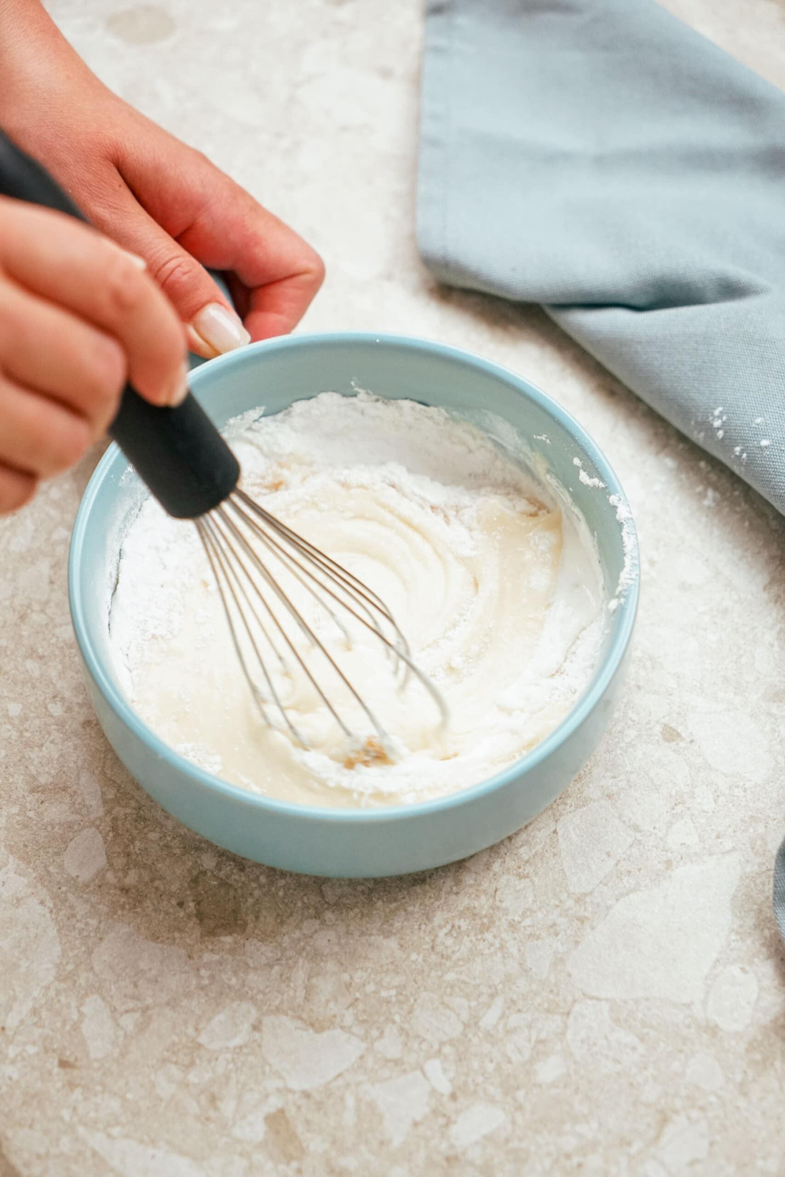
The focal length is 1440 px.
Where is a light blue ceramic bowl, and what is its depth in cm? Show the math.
Pixel: (393, 824)
Edge pixels: (304, 871), (407, 339)
Span in the image = √((407 − 304)² + (871 − 339)²) = 542 px
Real span ≈ 15.5 cm
Distance = focal length × real span ÷ span in the image = 1440 × 15.5 ÷ 542 = 41.2 cm
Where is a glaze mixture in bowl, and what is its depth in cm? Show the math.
Pixel: (431, 574)
Edge pixels: (117, 658), (597, 559)
Span in the image = √((597 − 117)² + (658 − 559)²) = 490 px
Real span ≈ 16.0 cm
Distance = focal length × real span ÷ span in the image = 1440 × 16.0 ÷ 490 = 47.0 cm
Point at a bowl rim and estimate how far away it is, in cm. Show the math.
Pixel: (356, 811)
Edge pixels: (87, 665), (633, 538)
Span in the image = √((633 − 87)² + (665 − 538)²) = 561 px
Real span ≈ 15.7 cm
Distance = focal length × real span ÷ span in the image = 1440 × 15.7 ÷ 561 = 40.3 cm
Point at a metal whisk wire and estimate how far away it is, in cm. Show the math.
Pixel: (260, 612)
Edge pixels: (211, 511), (441, 723)
Span in the image = √((441 − 211)² + (723 − 511)²) = 313 px
Real span ≈ 10.0 cm
Distance = focal length × real span ÷ span in the image = 1440 × 10.0 ÷ 313 = 46.0 cm
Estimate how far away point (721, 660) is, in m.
0.478
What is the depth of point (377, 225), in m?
0.571
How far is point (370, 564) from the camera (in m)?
0.486
